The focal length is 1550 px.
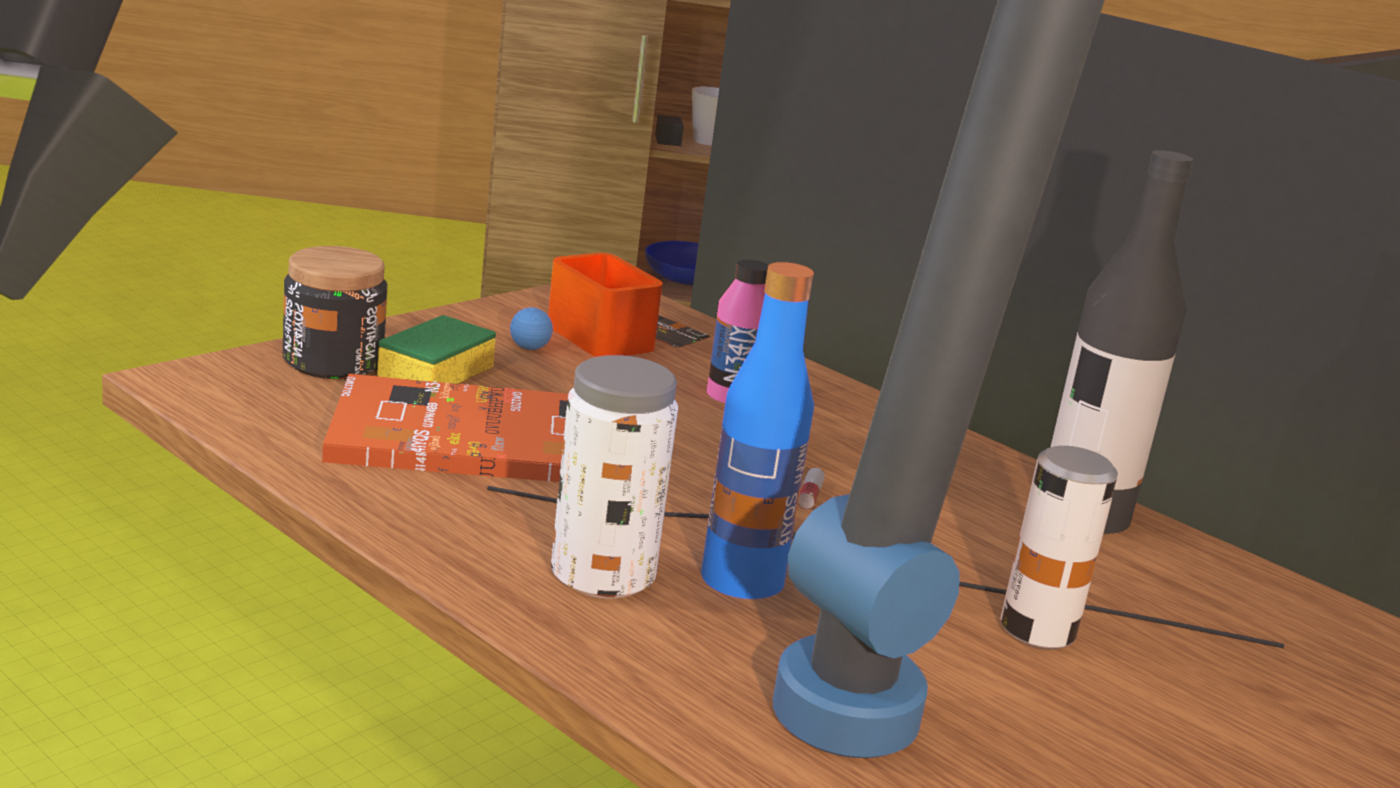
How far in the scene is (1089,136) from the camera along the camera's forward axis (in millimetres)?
1438

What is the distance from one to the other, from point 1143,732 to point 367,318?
71.4cm

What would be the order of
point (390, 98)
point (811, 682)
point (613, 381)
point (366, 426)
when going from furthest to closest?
point (390, 98), point (366, 426), point (613, 381), point (811, 682)

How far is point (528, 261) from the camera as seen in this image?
274.6 centimetres

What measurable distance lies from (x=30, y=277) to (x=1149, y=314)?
2.801 ft

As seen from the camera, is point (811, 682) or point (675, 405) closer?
point (811, 682)

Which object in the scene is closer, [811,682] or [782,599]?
[811,682]

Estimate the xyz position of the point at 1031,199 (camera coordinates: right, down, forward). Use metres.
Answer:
(0.177, -0.104, 0.829)

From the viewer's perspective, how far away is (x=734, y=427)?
1.036 metres

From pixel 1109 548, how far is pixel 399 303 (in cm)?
240.2

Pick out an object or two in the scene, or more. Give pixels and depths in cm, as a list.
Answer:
- jar (334, 311): 130.1 cm
- bottle (736, 325): 136.4 cm

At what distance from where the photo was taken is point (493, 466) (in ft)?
3.921

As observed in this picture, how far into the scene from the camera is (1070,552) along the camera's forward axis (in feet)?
3.373

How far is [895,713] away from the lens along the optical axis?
2.981 feet

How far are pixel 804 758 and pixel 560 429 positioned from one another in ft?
1.412

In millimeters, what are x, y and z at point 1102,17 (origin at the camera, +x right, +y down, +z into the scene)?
(365, -342, 1405)

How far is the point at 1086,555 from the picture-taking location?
1.032m

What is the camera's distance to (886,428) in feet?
2.862
